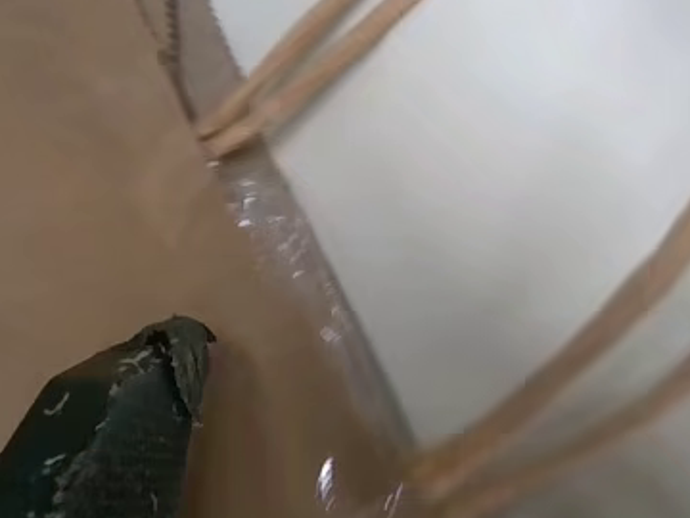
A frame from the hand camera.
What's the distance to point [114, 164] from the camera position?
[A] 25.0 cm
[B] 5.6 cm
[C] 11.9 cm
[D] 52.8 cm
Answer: C
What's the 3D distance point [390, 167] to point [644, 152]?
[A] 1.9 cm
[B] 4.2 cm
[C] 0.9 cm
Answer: B
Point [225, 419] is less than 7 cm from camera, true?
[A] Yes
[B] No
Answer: B
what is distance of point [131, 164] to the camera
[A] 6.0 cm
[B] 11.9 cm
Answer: B
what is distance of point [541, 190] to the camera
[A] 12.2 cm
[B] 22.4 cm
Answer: A
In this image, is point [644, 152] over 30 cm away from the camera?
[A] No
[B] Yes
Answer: A
